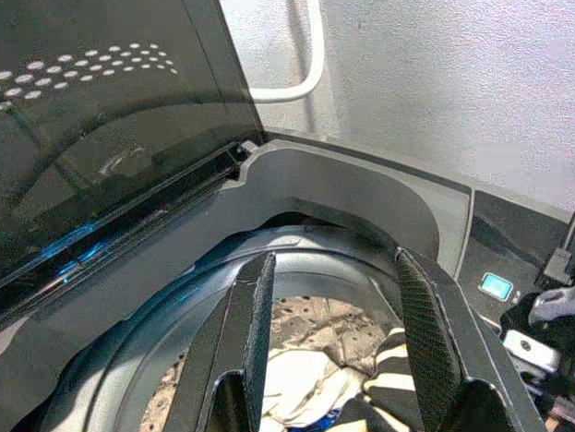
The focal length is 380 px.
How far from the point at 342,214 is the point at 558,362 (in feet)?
0.935

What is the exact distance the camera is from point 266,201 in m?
0.463

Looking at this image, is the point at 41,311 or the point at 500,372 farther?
the point at 41,311

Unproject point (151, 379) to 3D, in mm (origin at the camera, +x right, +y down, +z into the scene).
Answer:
(-171, 206, 467)

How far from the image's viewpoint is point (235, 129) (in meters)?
0.447

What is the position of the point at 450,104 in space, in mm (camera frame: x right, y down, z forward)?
(297, -203, 679)

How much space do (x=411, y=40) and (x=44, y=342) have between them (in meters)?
0.697

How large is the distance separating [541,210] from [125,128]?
1.205 ft

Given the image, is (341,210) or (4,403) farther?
(341,210)

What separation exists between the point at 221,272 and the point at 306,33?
18.95 inches

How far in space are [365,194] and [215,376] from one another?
1.179 feet

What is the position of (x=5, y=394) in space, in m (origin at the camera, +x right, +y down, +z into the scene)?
(-0.227, 0.144, 0.299)

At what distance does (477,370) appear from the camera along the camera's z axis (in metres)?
0.067

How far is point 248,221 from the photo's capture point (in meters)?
0.462

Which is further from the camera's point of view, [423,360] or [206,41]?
[206,41]

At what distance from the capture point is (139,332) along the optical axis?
448mm

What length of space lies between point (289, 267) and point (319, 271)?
4.2 centimetres

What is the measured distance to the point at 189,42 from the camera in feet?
1.227

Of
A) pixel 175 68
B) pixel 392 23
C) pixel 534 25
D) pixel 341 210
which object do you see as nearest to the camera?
pixel 175 68

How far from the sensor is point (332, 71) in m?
0.780

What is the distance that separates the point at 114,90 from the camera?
337 mm

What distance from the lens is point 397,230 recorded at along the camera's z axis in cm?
39.0

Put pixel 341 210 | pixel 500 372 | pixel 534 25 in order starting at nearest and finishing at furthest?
pixel 500 372, pixel 341 210, pixel 534 25
